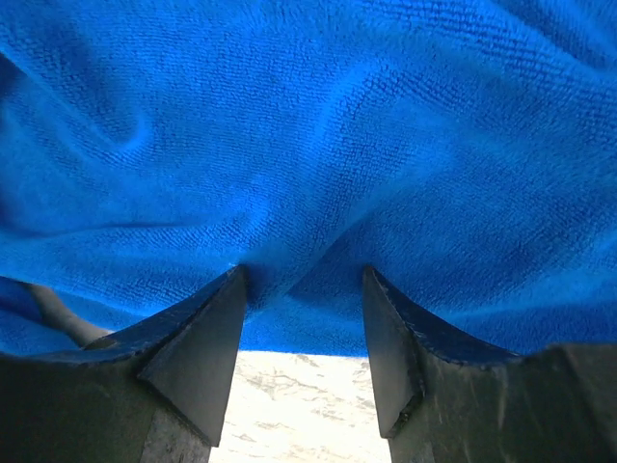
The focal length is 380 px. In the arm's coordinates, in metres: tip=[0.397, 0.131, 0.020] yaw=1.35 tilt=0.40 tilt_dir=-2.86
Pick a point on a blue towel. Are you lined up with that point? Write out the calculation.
Blue towel: at (307, 140)
Going straight down, the gripper lands at: (302, 276)
Offset right in the picture ≈ 0.003 m
Offset up in the picture ≈ 0.054 m
Picture right, in the arm's axes = (cos(yaw), sin(yaw)) = (cos(1.35), sin(1.35)) = (0.219, 0.976)
Picture up, in the arm's axes = (-sin(yaw), cos(yaw)) = (-0.976, 0.219)
Move = offset right * picture right + offset up * picture up = 0.003 * (0.219, 0.976) + 0.054 * (-0.976, 0.219) = (-0.052, 0.015) m
Goal = tip + move = (0.397, 0.131) + (-0.052, 0.015) = (0.345, 0.146) m
Distance to move = sqrt((-0.052)^2 + 0.015^2) = 0.054 m
Lined up (within 0.02 m)? 0.054 >= 0.02, so no
